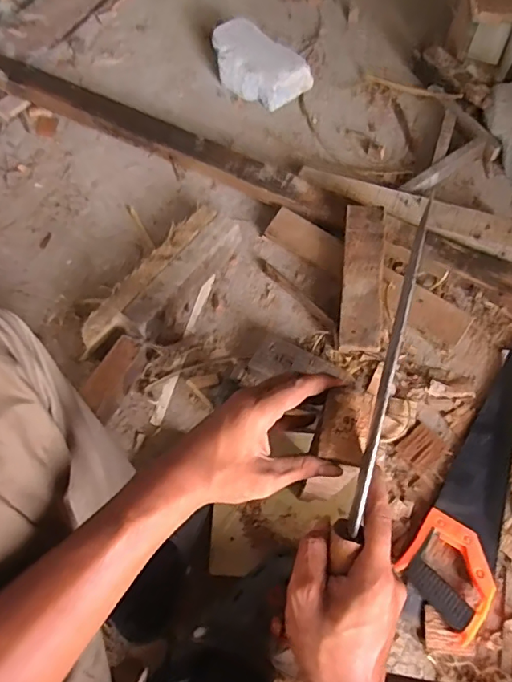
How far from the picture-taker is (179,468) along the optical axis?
0.373 m

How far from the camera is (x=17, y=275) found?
0.905m

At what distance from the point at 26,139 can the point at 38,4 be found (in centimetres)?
35.9

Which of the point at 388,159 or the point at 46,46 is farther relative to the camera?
the point at 46,46

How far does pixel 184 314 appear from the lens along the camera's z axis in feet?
2.844

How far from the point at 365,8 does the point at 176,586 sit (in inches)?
47.69

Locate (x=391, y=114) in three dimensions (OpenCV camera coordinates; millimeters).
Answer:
(272, -455, 1026)

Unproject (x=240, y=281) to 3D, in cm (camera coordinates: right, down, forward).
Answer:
(-2.7, -10.4, 89.0)

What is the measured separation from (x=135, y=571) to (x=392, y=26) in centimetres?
118.0

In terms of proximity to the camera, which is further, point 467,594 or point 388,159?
point 388,159

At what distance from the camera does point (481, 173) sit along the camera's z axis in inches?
37.68

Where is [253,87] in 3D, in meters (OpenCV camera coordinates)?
(-0.006, -0.504, 1.013)

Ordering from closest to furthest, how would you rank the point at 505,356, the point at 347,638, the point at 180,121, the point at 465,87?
the point at 347,638
the point at 505,356
the point at 465,87
the point at 180,121

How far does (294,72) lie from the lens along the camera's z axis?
0.998 m

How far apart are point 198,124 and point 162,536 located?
0.883m

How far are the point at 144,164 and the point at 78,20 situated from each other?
43.4 centimetres

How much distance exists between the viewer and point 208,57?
1.108 meters

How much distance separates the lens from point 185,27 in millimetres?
1158

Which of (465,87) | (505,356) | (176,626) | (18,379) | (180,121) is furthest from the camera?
(180,121)

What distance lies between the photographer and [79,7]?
3.774 ft

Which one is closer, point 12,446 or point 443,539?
point 12,446

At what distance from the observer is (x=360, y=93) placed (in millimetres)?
1050

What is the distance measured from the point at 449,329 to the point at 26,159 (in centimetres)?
86.3
